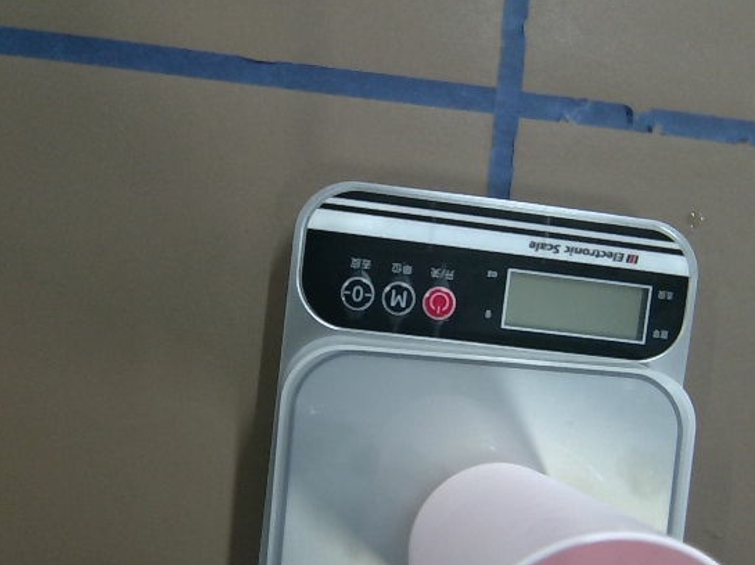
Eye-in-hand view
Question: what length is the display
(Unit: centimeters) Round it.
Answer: 5 centimeters

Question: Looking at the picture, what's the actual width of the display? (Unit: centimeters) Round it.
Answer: 2 centimeters

